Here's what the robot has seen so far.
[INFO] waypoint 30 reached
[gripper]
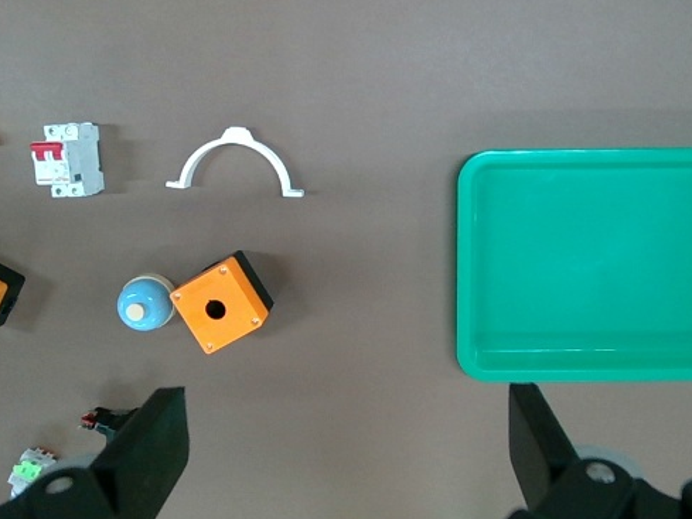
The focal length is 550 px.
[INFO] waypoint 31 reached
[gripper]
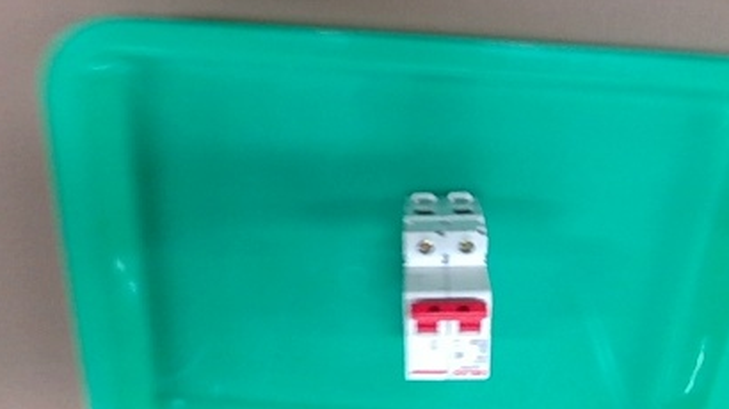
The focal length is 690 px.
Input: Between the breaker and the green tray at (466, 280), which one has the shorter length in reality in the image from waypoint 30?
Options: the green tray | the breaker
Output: the breaker
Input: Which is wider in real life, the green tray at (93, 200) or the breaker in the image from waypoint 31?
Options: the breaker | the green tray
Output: the green tray
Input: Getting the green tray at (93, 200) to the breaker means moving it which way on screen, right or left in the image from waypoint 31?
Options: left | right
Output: right
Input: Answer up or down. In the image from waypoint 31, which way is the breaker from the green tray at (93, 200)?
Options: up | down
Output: down
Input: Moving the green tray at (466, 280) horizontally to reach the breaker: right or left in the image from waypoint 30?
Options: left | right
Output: left
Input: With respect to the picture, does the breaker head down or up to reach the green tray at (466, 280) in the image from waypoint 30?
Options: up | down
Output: down
